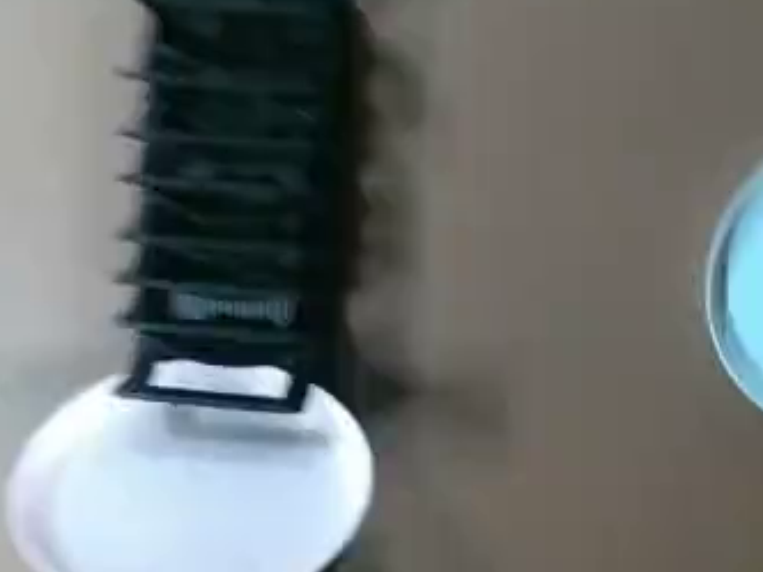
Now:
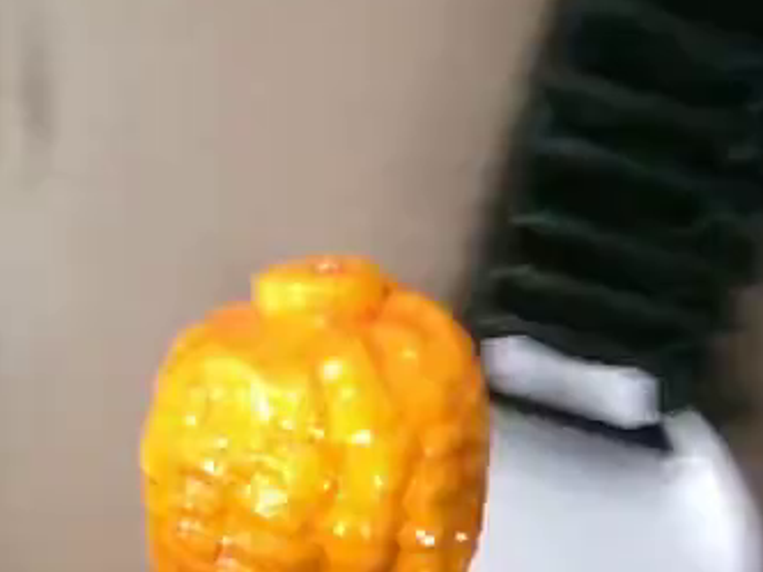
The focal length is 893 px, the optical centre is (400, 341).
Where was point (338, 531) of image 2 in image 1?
out of view
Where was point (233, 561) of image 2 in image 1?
out of view
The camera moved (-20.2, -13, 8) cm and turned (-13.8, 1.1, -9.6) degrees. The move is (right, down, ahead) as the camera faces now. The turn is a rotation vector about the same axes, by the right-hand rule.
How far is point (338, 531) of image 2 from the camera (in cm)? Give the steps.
Match in image 1: out of view, so can't triangulate
Estimated depth ≈ 11.4 cm
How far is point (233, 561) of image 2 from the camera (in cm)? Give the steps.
Match in image 1: out of view, so can't triangulate
Estimated depth ≈ 11.6 cm
